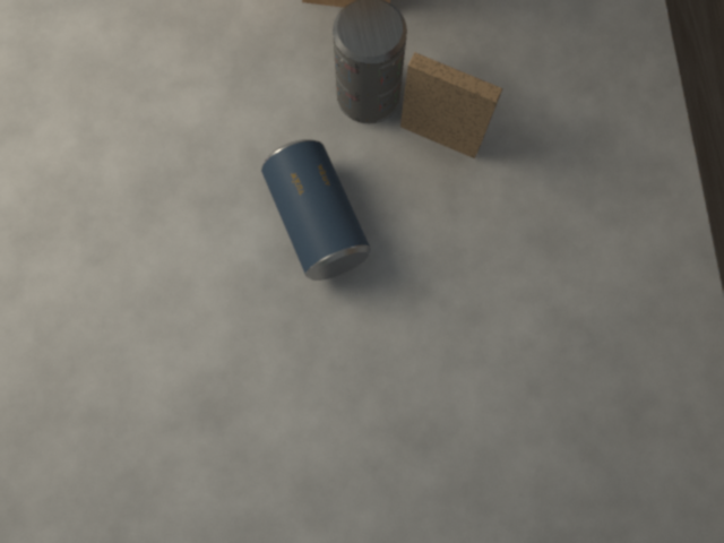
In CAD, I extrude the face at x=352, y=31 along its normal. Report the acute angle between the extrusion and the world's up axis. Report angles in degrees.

Around 0°

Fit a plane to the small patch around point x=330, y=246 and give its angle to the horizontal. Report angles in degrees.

Around 5°

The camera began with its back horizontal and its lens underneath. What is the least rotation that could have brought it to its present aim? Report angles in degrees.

Around 15°

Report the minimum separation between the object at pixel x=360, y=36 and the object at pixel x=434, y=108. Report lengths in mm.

Around 12 mm

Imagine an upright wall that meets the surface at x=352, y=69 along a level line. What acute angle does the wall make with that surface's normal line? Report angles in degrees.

Around 90°

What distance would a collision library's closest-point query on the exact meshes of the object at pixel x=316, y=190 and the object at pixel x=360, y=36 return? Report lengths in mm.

Around 52 mm

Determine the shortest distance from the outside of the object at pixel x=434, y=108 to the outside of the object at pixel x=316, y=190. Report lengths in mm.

Around 86 mm

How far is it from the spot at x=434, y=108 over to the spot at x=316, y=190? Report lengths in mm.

Around 138 mm

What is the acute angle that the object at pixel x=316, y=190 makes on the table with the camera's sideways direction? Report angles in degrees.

Around 67°

